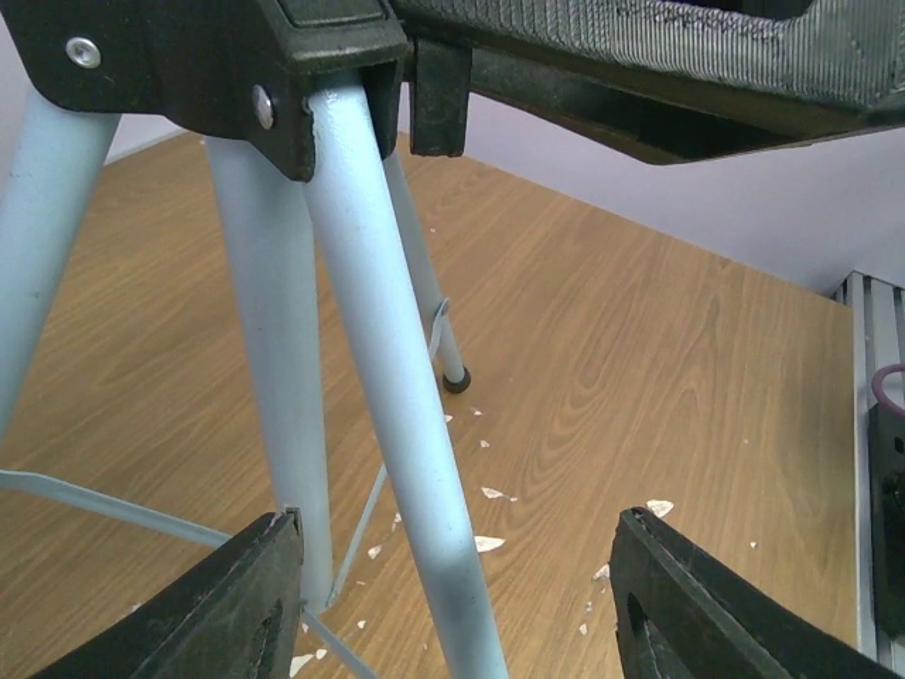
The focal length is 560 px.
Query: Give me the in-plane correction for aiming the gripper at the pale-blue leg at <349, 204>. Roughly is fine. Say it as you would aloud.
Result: left by two centimetres and up by five centimetres
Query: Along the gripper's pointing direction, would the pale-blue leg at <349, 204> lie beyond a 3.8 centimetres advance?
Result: no
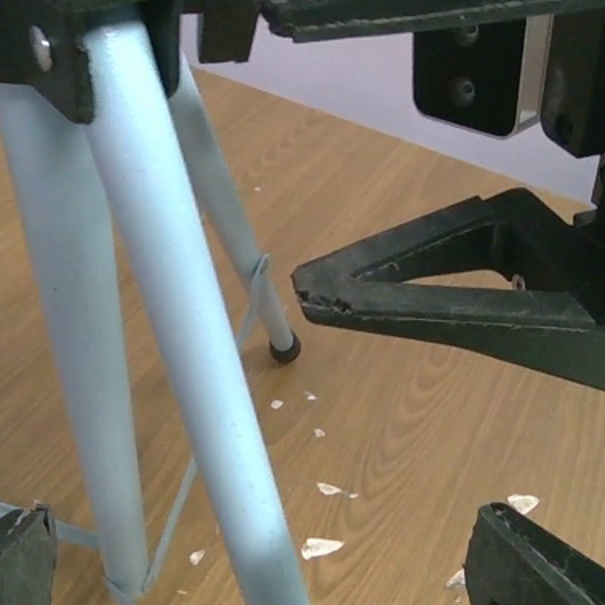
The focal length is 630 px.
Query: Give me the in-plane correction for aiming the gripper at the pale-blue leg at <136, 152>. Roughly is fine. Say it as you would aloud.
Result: left by two centimetres and up by five centimetres
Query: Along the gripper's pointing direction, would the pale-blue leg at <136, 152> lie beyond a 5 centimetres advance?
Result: no
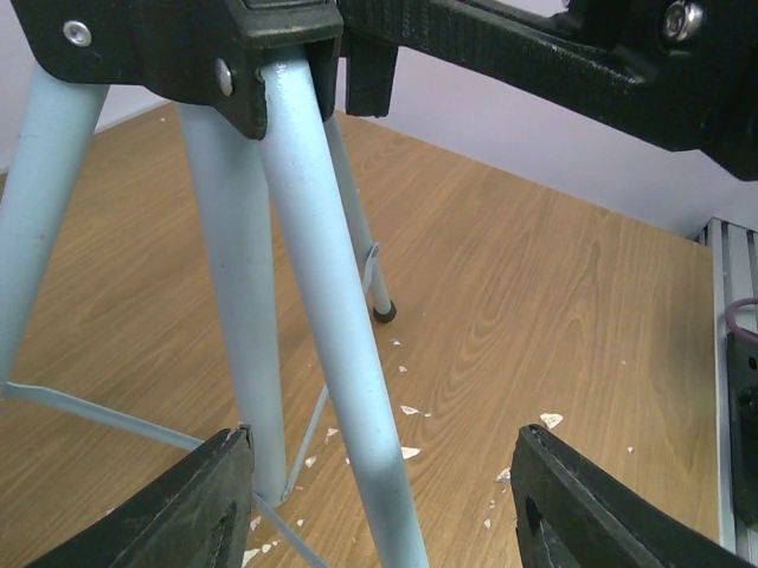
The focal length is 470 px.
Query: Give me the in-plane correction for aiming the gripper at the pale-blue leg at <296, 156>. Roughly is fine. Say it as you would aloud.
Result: left by two centimetres and up by six centimetres
